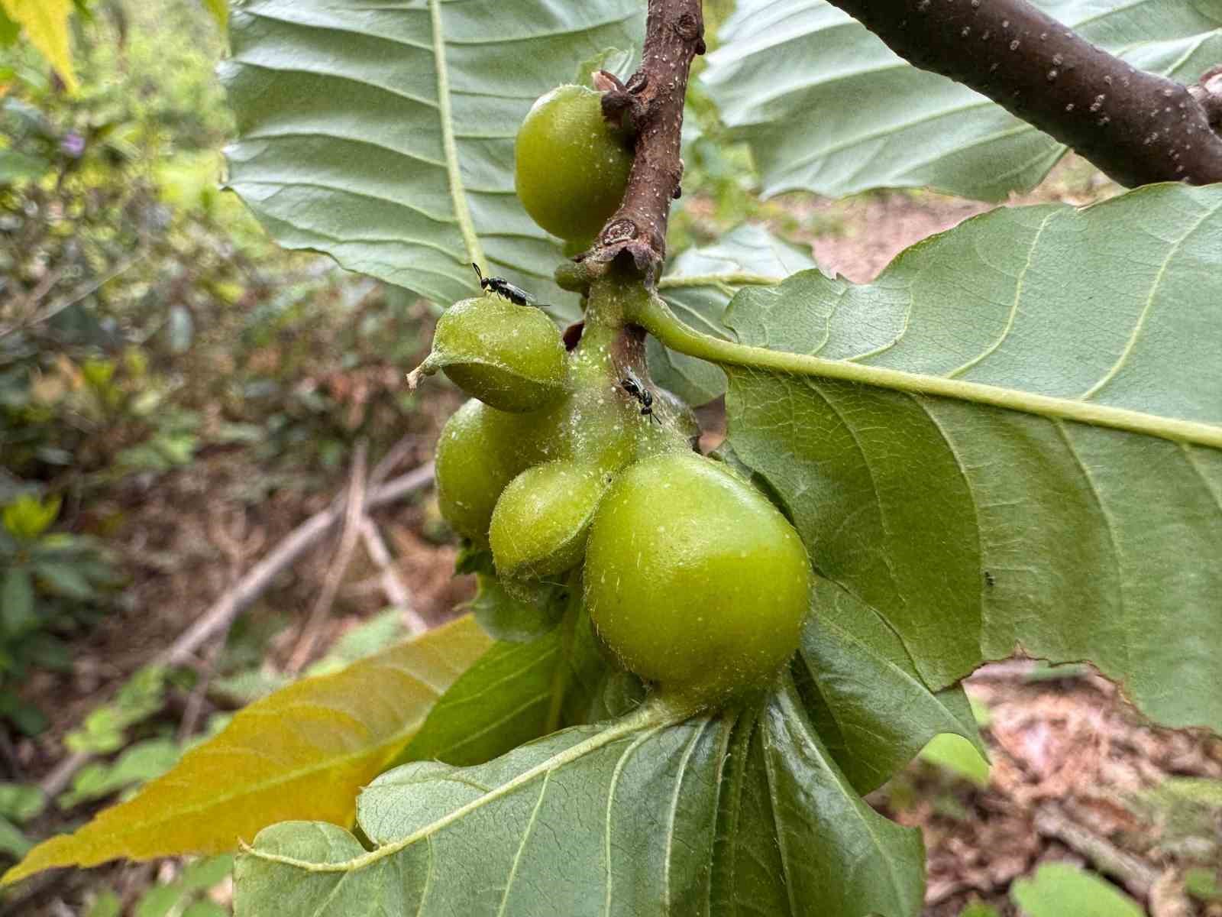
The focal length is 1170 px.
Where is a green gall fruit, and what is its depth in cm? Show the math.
Position in the image: (694, 578)
Opposite edges: (633, 464), (753, 688)
Size in the image = √((753 − 633)² + (688 − 464)²) = 254 px
Actual size ≈ 1.2 cm
Depth = focal length × actual size / size in the image = 1170 × 1.2 / 254 = 5.5 cm
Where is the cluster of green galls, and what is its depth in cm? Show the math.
Position in the image: (605, 462)
Opposite edges: (517, 140), (712, 702)
Size in the image = √((712 − 517)² + (702 − 140)²) = 595 px
Actual size ≈ 3.1 cm
Depth = focal length × actual size / size in the image = 1170 × 3.1 / 595 = 6.1 cm
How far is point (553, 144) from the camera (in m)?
0.07
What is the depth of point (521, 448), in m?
0.07
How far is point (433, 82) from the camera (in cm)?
8.9
